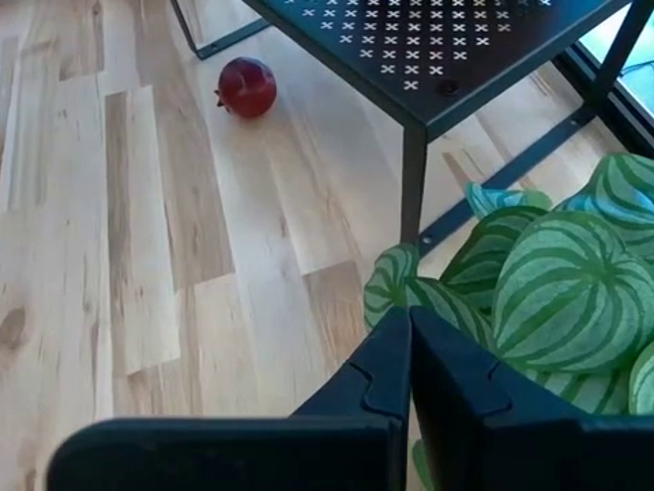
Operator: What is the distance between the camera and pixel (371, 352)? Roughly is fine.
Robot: 8 centimeters
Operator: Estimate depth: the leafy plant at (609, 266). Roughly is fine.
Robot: 14 centimeters
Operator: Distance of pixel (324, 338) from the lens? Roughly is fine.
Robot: 29 centimeters
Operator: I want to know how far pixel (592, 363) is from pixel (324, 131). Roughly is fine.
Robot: 29 centimeters
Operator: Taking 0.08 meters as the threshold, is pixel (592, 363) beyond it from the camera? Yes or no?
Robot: yes
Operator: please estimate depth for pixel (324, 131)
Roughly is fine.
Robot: 38 centimeters
